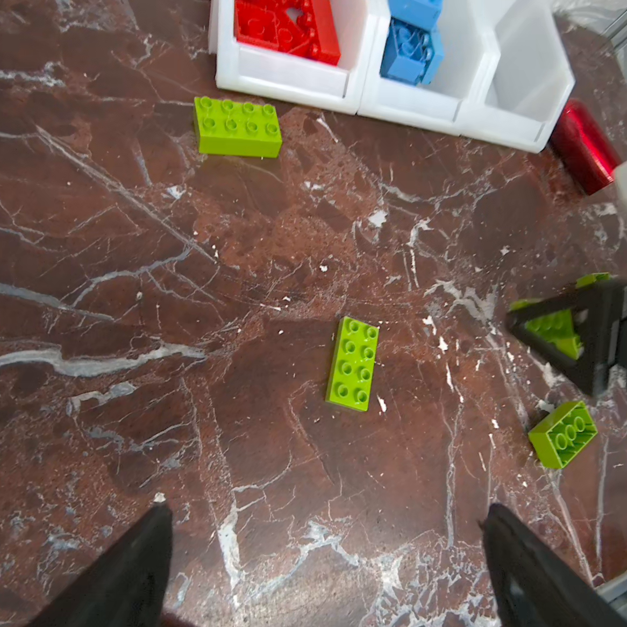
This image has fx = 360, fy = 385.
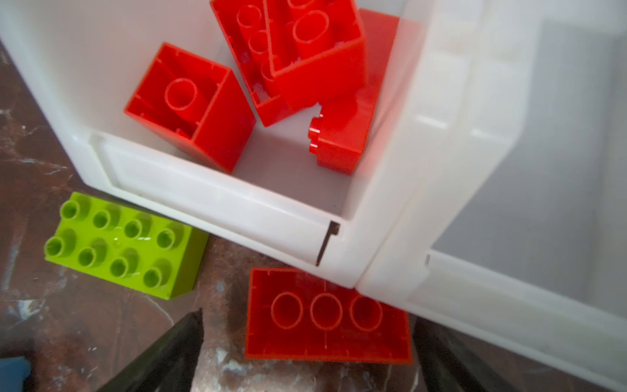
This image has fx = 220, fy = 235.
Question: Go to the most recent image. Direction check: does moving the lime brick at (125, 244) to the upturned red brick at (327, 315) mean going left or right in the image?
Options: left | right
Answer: right

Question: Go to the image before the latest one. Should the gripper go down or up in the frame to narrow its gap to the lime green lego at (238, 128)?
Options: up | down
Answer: up

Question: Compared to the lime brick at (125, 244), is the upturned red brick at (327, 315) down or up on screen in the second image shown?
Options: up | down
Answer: down

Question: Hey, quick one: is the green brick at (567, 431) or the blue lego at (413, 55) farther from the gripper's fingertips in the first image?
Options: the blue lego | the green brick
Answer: the blue lego

